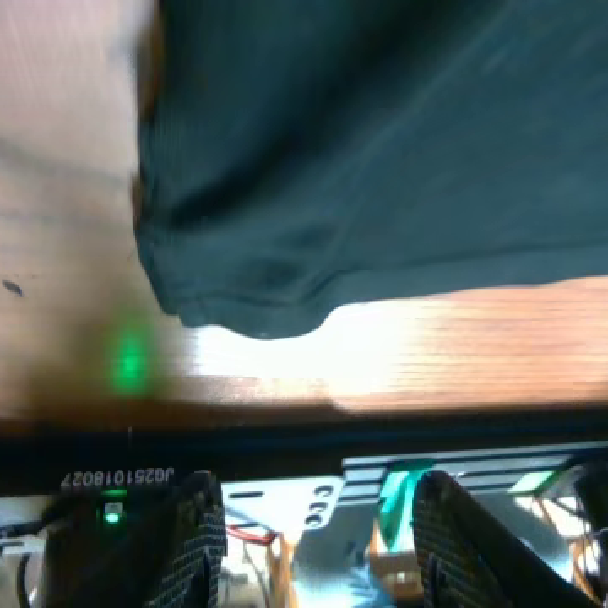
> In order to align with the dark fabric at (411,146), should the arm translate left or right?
Easy: right.
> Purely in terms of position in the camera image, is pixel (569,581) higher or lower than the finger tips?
In the camera image, pixel (569,581) appears lower than the finger tips.
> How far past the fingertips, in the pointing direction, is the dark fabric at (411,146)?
Approx. 8.0cm.
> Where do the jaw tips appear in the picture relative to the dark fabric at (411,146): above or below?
The jaw tips appear below the dark fabric at (411,146) in the picture.
